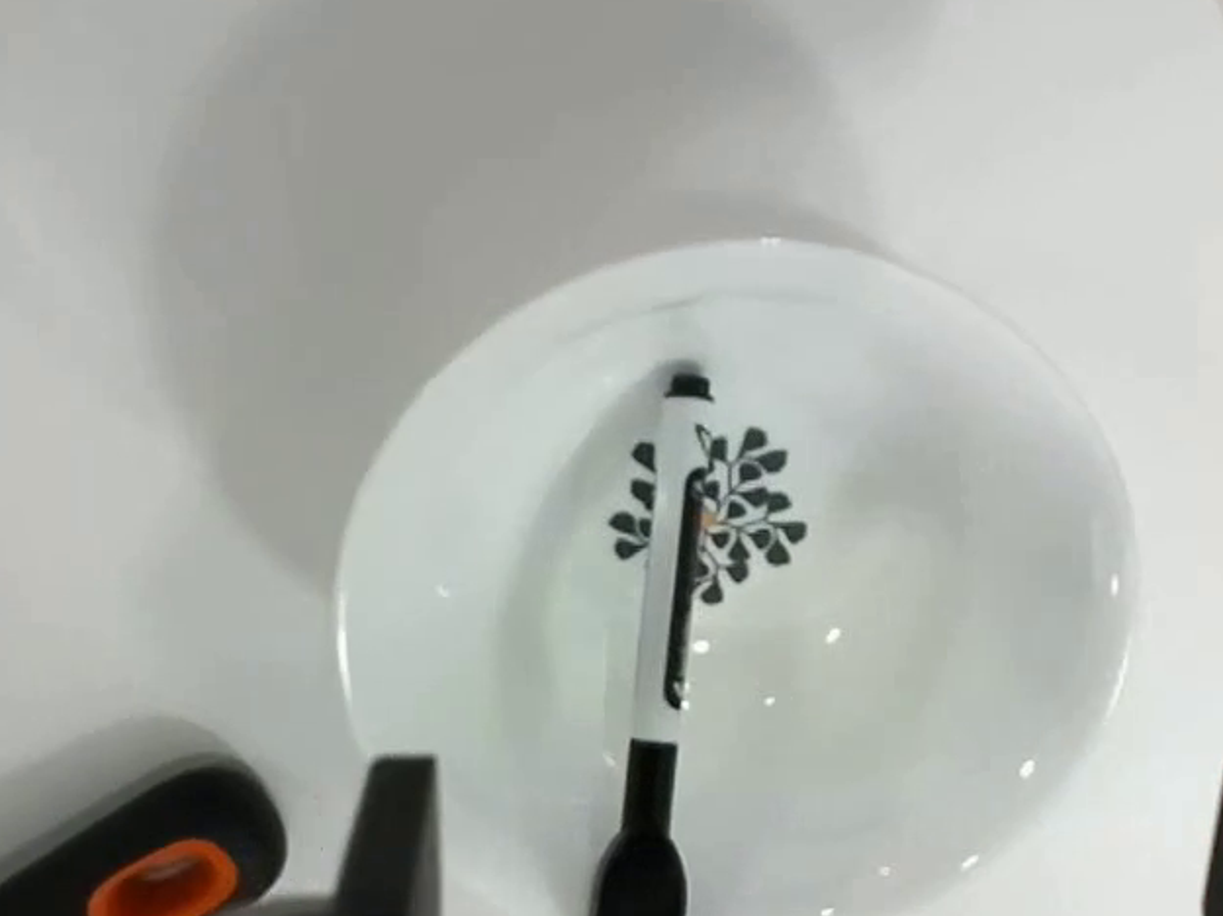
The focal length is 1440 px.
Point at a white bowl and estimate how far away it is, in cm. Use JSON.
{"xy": [908, 631], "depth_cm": 32.0}
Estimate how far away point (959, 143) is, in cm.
28.4
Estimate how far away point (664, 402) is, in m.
0.29
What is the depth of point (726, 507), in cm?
31.1
